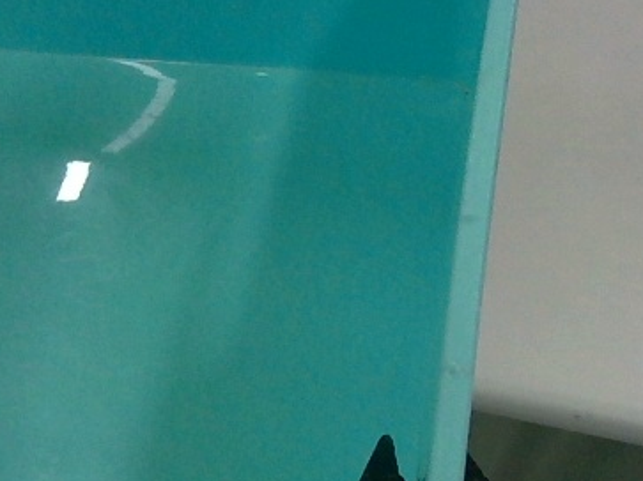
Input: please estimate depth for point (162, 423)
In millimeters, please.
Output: 183 mm
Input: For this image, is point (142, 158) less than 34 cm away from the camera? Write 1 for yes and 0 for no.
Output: 1
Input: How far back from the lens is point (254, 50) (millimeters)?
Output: 214 mm
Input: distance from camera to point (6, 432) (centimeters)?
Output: 19.0 cm
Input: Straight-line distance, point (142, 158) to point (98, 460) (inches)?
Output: 3.5 in
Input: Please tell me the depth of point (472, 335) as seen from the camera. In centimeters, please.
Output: 8.7 cm
